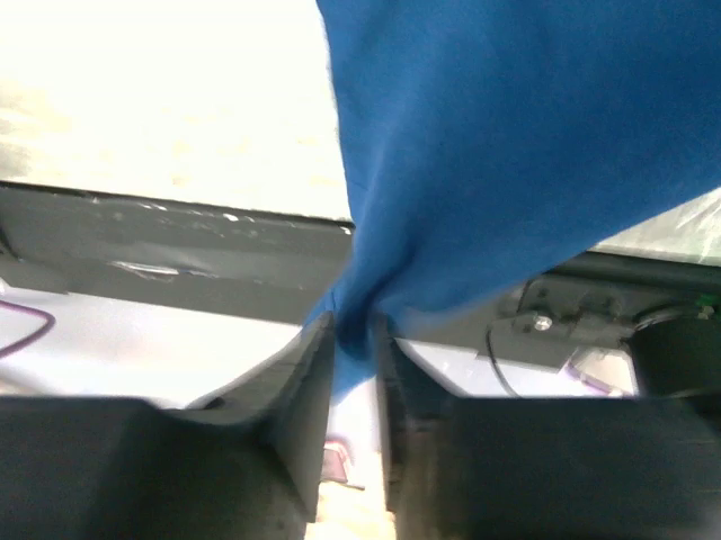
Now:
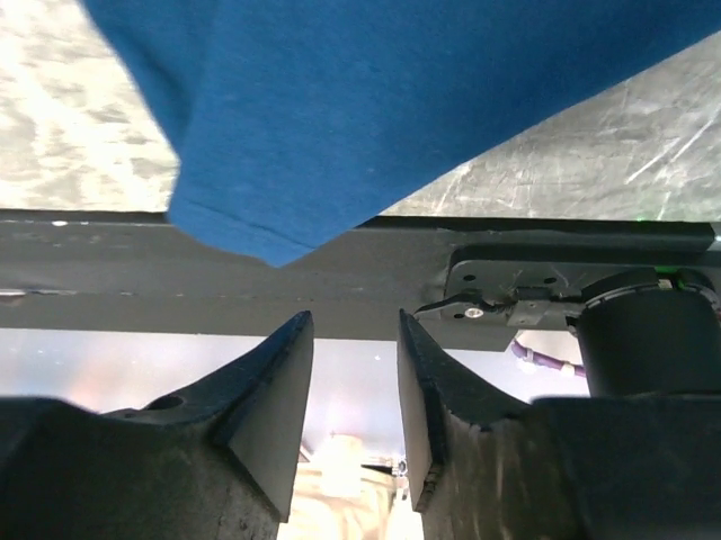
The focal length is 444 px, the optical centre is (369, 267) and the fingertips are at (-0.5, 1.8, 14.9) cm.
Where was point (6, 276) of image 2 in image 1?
[171, 257]
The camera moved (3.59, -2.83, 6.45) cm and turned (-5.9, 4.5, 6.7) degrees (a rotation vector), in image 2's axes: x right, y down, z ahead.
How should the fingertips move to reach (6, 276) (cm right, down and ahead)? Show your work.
Same point in image 1: (171, 257)
Lens distortion: small
Without the rotation = (171, 257) rotated by (5.9, -4.5, -6.7) degrees = (124, 236)
Parallax in x = 124 − 6 = 118 px
Pixels from centre = 124 − 369 = -245 px
Depth = (focal length × move right − pixels from centre × move ahead) ÷ parallax = (444 × 3.59 − (-245) × 6.45) ÷ 118 = (1593.96 − (-1580.25)) ÷ 118 = 3174.21 ÷ 118 = 26.9 cm
Right of the camera ≈ -22.4 cm
Down from the camera ≈ 0.5 cm
Offset = (right, down, depth) − fingertips = (-22.4, 0.5, 26.9) − (-0.5, 1.8, 14.9) = (-21.9, -1.3, 12.0) cm
Is that point where the fingertips would close? no
